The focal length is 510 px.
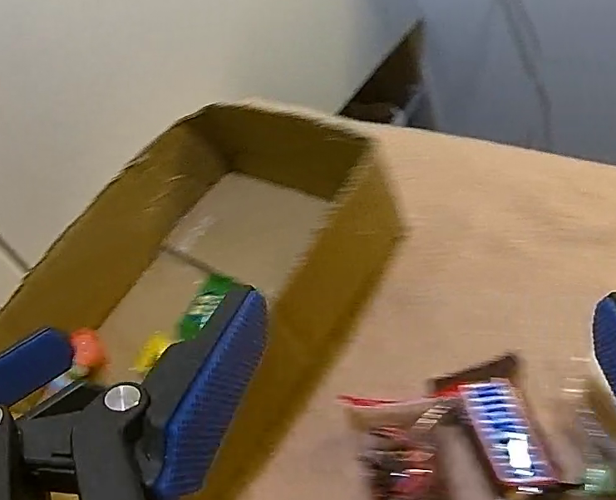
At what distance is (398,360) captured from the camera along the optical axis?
0.799ft

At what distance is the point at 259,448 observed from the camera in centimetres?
24.1

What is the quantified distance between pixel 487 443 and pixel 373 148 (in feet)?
0.485

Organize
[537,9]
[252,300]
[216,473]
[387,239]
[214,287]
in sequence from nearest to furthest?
[252,300] → [216,473] → [387,239] → [214,287] → [537,9]

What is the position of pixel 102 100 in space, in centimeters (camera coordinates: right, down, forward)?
(-17.4, -11.3, 38.6)

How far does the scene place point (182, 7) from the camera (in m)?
0.413

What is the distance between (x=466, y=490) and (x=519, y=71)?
647 millimetres

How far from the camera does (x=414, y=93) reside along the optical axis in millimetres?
799

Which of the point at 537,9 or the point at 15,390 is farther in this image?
the point at 537,9

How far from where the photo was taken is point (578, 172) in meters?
0.266

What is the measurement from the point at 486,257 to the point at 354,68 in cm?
43.7

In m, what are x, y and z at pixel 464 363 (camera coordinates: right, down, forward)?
(0.070, 0.055, 0.228)

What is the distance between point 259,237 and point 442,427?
0.171 m

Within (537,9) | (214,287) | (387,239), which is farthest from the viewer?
(537,9)

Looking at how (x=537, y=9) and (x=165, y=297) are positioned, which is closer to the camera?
(x=165, y=297)

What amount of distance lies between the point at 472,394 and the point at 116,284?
244mm

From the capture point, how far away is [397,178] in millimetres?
319

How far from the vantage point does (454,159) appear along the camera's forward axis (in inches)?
12.17

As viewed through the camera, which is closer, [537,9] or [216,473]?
[216,473]

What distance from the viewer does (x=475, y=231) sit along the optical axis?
0.270 meters

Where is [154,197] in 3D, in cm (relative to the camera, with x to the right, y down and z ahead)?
(-10.9, -3.3, 34.9)

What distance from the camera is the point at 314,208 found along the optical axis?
0.325 m

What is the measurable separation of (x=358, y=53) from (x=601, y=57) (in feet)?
1.081
